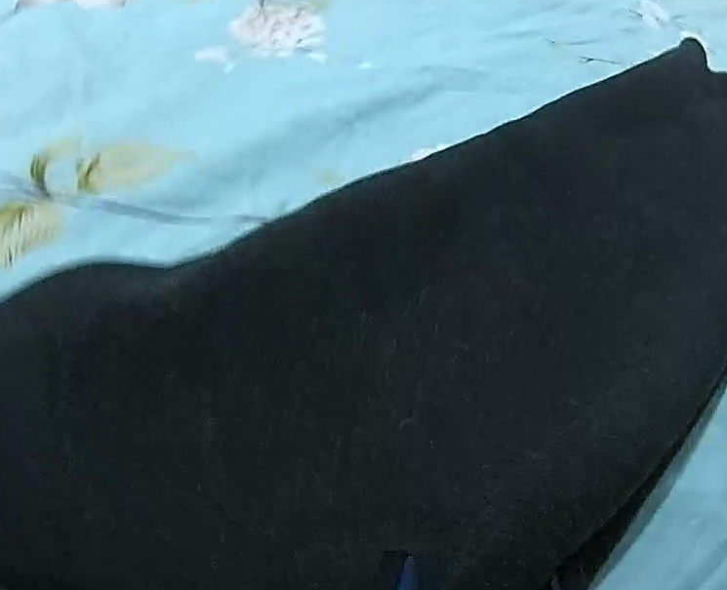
Find the depth of the turquoise floral sheet located at (181, 56). I need it in mm. Answer: 265
What depth does the camera see the surface at (305, 60) at? I need it in mm. Answer: 271
Now determine: the surface at (57, 569) or the dark navy pants located at (337, 387), which is farther from the camera? Answer: dark navy pants located at (337, 387)
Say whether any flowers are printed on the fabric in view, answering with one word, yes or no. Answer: Yes
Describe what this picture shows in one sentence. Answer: A large piece of black fabric, possibly a garment, lies across a light turquoise sheet with a floral print, and a small dark blue tip shows at the bottom edge.
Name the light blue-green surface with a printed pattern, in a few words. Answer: A floral fabric sheet
